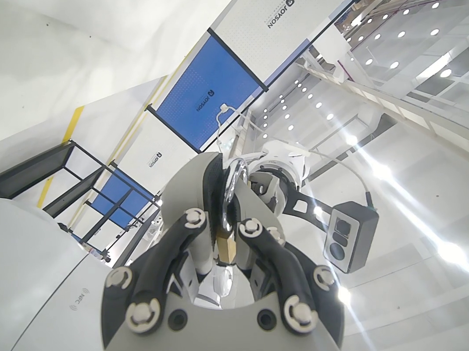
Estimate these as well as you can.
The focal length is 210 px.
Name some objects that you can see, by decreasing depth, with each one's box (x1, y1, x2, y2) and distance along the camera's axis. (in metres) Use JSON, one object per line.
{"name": "blue partition panel", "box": [91, 169, 153, 228], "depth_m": 4.396}
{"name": "white partition panel", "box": [119, 111, 196, 194], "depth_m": 3.769}
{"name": "blue partition panel", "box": [157, 37, 258, 148], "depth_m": 2.958}

